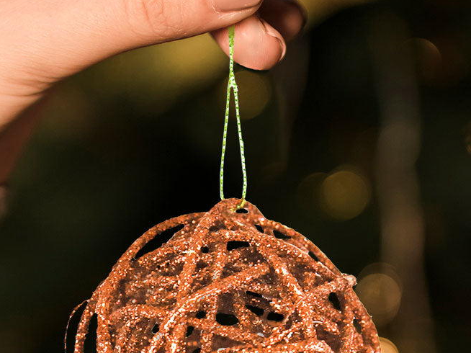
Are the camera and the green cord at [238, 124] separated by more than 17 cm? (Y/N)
Y
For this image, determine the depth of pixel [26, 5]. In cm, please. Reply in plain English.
It's 25.9 cm away.
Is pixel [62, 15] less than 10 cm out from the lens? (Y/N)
N
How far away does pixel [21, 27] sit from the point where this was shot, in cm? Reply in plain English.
It's about 25.8 cm away.
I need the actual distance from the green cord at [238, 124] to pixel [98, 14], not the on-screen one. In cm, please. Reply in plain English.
My estimate is 4.0 cm.
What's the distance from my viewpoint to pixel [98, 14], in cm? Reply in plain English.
Around 25.3 cm.
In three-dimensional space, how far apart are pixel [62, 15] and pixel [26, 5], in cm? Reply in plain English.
Just about 1.1 cm.
